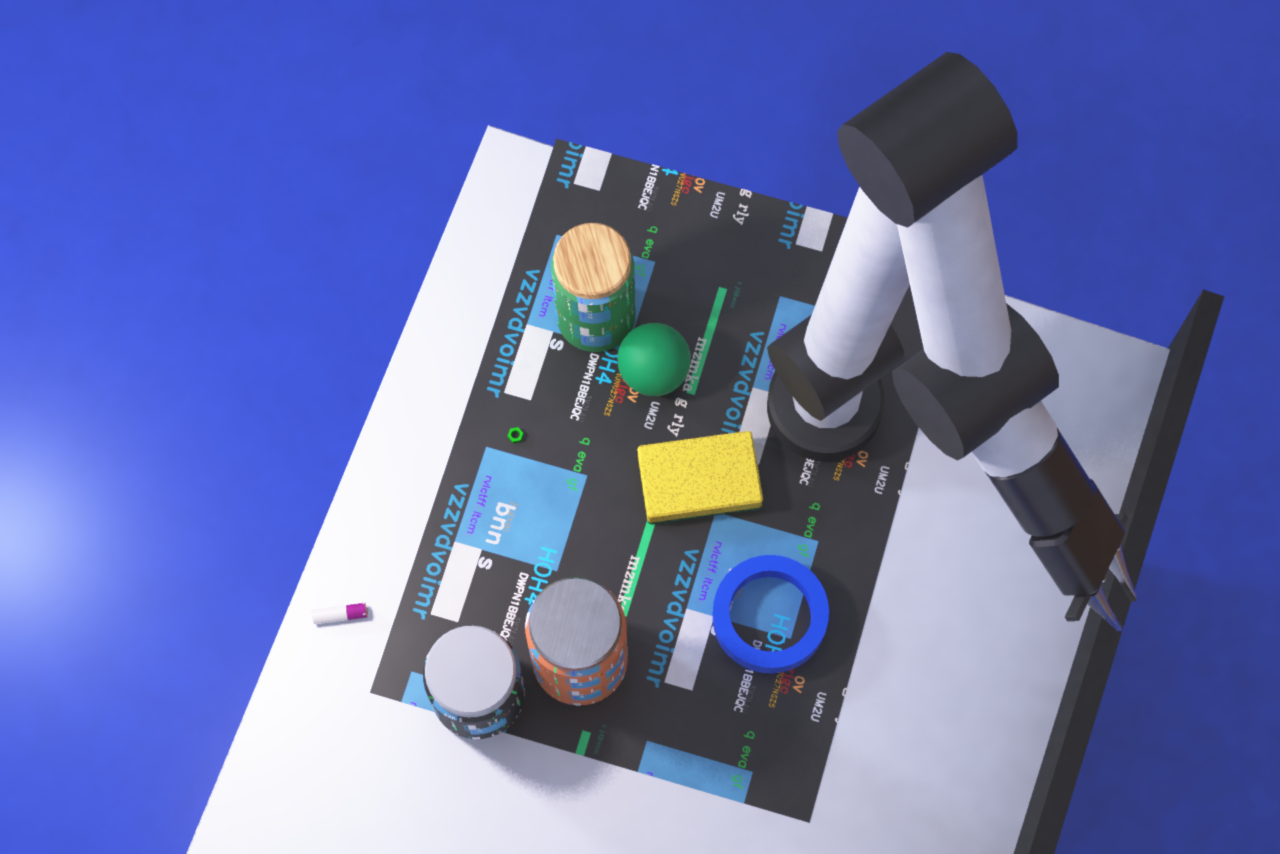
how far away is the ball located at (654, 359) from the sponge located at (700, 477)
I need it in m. 0.12
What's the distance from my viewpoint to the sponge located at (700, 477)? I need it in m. 2.24
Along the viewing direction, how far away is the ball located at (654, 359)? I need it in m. 2.24
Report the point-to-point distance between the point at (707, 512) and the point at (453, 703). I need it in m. 0.31
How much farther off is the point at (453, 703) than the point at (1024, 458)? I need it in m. 0.32
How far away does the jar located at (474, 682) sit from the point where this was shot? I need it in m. 2.10
